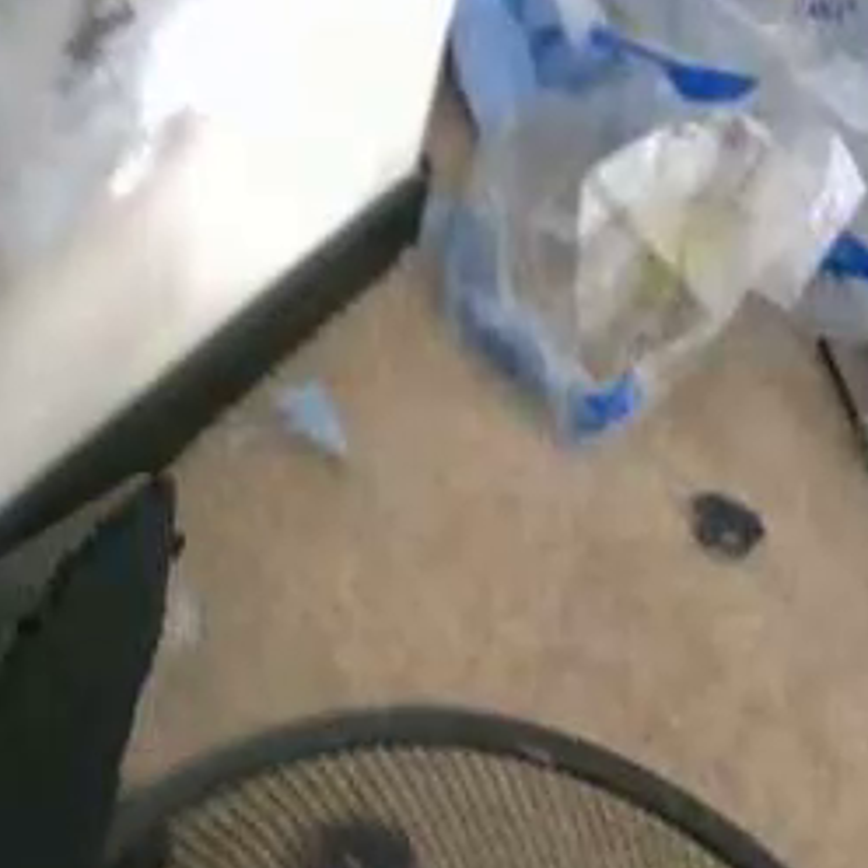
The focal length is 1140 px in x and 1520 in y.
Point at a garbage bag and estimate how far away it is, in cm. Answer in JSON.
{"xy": [624, 215], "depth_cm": 79.0}
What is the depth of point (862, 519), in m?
0.84
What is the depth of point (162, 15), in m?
0.42
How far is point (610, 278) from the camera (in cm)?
79.7
